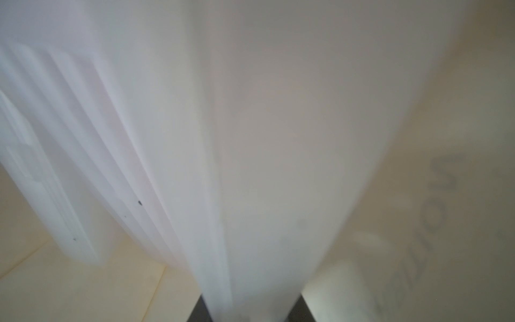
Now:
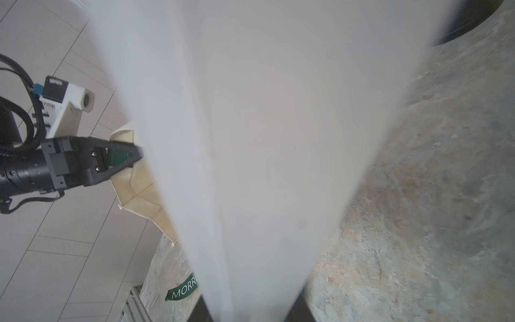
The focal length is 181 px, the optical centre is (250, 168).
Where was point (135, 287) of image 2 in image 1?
out of view
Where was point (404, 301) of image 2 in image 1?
out of view
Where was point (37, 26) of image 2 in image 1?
out of view
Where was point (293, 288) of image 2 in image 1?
moved
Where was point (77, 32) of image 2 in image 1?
out of view
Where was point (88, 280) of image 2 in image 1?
out of view
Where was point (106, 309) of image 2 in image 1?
out of view
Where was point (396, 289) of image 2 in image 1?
out of view
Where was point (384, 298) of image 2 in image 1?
out of view
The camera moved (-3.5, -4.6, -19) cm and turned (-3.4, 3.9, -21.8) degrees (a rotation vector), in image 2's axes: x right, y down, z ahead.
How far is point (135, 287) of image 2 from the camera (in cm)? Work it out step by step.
In image 1: out of view, so can't triangulate
Depth by eye ≈ 63.1 cm
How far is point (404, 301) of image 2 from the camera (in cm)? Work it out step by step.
In image 1: out of view, so can't triangulate
Depth by eye ≈ 18.7 cm
